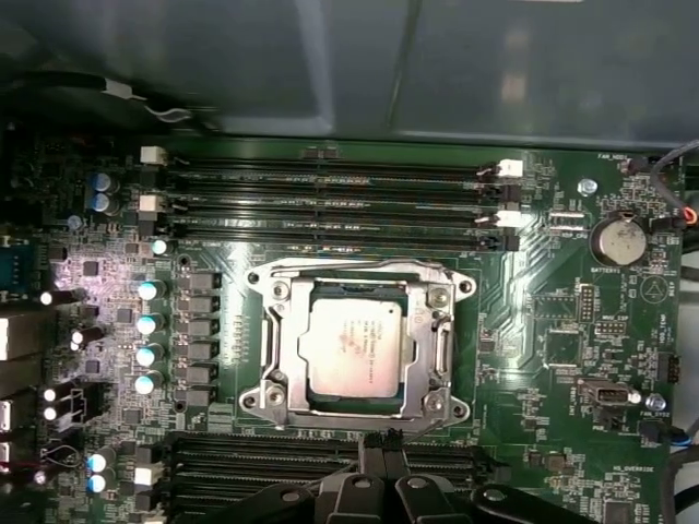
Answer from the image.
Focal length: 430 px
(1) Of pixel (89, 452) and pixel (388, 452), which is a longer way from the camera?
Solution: Pixel (89, 452) is more distant.
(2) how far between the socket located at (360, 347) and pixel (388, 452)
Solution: approx 2 inches
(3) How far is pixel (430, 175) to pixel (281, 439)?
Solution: That's roughly 5 inches.
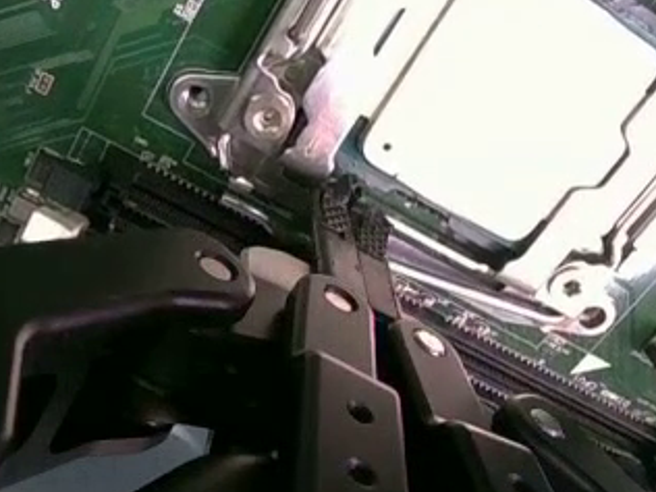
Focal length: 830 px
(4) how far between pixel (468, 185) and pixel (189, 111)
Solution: approx 2 inches
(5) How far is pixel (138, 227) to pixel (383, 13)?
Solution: That's roughly 2 inches.
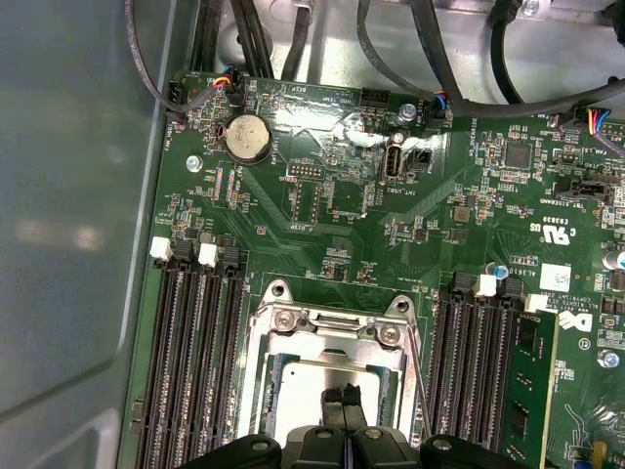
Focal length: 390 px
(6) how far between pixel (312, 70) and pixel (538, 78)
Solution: approx 4 inches
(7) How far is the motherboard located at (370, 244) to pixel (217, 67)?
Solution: That's roughly 5 inches.
